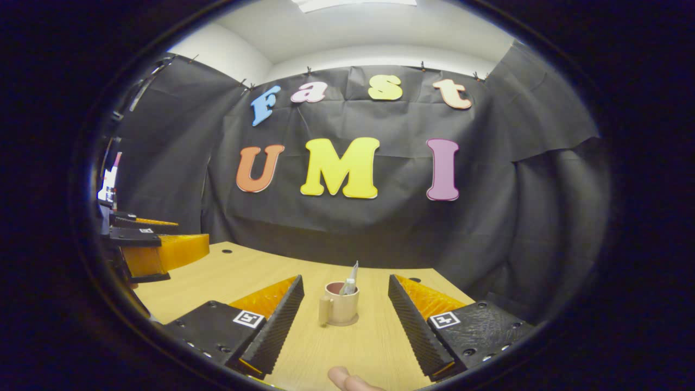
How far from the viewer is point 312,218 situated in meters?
0.51

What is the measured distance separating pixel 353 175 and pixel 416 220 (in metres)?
0.23

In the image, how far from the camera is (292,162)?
0.52m

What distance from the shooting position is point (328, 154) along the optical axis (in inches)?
19.69

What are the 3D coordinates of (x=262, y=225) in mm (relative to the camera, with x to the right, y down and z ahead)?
(-299, 100, 536)

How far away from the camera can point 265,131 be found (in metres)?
0.55

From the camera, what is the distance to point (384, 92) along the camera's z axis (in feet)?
1.52

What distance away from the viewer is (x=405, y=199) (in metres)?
0.47

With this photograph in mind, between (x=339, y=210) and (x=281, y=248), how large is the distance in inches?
9.89

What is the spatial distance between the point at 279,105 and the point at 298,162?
0.31 metres

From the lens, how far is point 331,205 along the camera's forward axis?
0.50m

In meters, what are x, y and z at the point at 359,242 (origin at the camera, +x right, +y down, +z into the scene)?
(0.029, 0.142, 0.496)

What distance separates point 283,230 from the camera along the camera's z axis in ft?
1.74

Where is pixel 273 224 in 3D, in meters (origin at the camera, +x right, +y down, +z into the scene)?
(-0.251, 0.091, 0.530)

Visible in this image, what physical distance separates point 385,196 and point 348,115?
1.008 ft

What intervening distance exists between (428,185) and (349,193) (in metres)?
0.23

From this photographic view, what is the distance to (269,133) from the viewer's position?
21.38 inches

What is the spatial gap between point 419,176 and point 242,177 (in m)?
0.60
